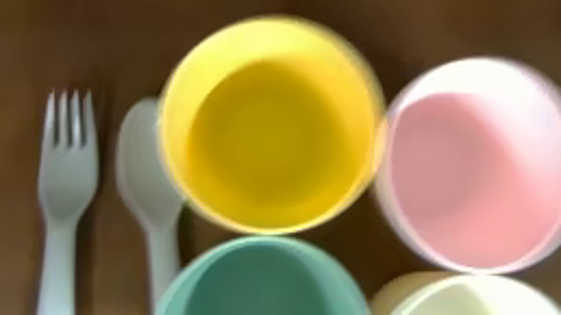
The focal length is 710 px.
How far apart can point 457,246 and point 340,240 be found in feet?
0.234

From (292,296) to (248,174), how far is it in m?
0.057

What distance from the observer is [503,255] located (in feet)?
0.851

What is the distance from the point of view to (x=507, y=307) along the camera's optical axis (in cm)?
27.4

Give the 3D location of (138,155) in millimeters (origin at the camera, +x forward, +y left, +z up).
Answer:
(325, 63, 2)

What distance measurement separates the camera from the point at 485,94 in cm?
27.9

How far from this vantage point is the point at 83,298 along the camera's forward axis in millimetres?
331

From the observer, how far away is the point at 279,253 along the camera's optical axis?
0.314 meters

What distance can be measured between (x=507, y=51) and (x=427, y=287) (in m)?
0.148

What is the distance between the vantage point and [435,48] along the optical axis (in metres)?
0.340

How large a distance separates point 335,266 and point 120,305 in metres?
0.123

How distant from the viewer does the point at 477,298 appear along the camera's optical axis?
11.89 inches

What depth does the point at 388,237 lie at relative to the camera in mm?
336

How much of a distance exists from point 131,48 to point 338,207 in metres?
0.142

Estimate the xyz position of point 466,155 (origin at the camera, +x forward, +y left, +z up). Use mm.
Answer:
(321, -86, 1)

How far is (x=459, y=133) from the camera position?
321mm

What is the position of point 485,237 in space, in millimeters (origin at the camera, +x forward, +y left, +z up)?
(279, -82, -31)
